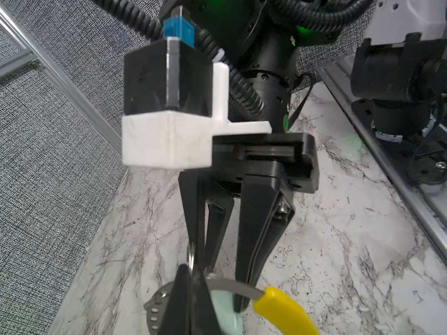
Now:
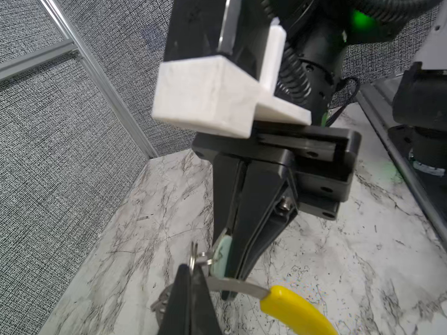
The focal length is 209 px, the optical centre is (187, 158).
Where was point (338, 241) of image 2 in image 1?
[317, 217]
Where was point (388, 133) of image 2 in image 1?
[352, 107]
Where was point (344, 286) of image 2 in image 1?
[325, 259]
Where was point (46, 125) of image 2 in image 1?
[14, 144]
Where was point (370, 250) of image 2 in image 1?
[345, 221]
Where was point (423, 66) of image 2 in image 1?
[372, 42]
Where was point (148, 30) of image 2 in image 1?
[110, 31]
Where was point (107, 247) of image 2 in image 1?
[97, 259]
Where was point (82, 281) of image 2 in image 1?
[74, 298]
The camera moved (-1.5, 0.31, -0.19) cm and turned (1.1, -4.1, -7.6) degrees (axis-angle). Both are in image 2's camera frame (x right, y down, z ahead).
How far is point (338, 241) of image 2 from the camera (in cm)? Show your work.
Same point in image 1: (317, 217)
Lens distortion: small, but non-square pixels can throw off triangulation
Depth by eye ≈ 31.1 cm
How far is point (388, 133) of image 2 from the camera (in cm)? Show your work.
Same point in image 1: (352, 107)
Lens distortion: small
Corrected for the turn = (352, 107) rotated by (-1.1, 4.1, 7.6) degrees = (383, 133)
Parallax in x = 383 − 388 = -5 px, too small to triangulate
Depth by eye ≈ 39.4 cm
